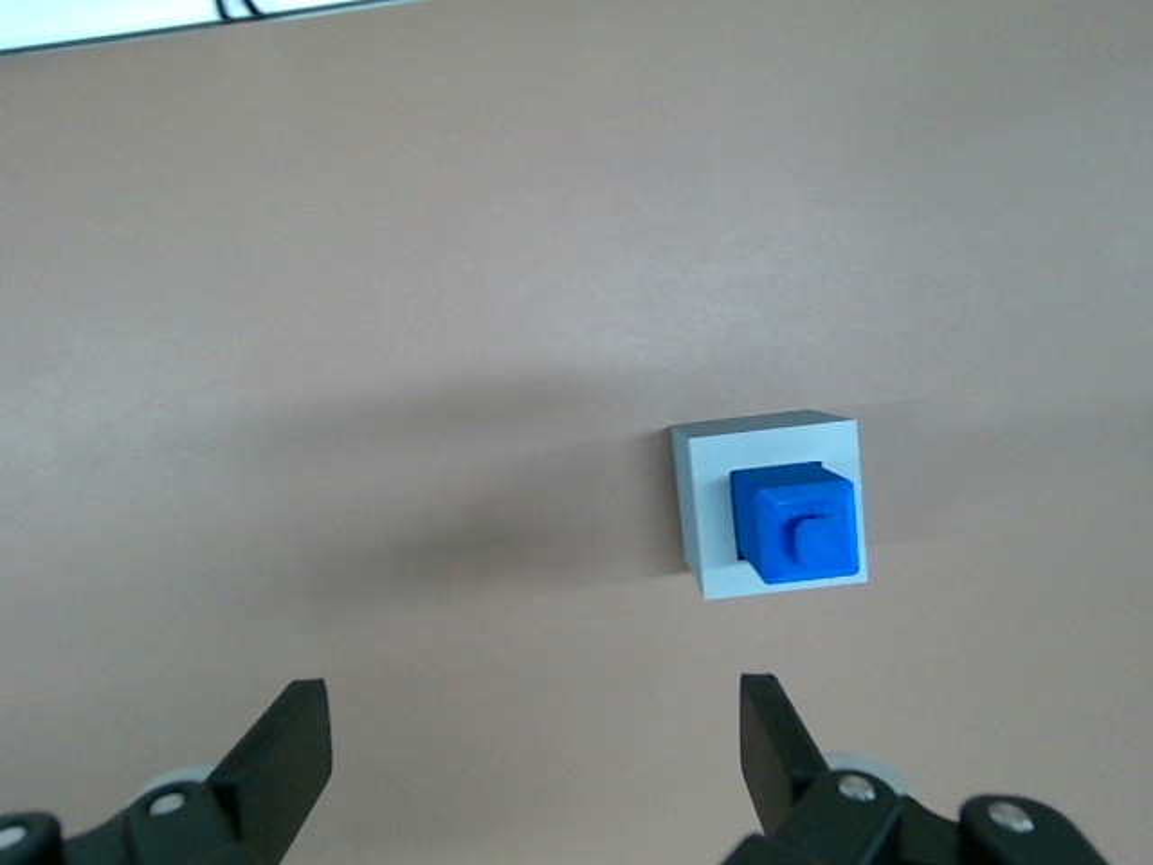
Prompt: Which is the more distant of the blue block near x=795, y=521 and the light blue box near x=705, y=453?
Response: I'd go with the light blue box.

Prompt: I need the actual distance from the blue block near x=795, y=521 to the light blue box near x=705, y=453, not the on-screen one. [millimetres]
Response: About 72 millimeters apart.

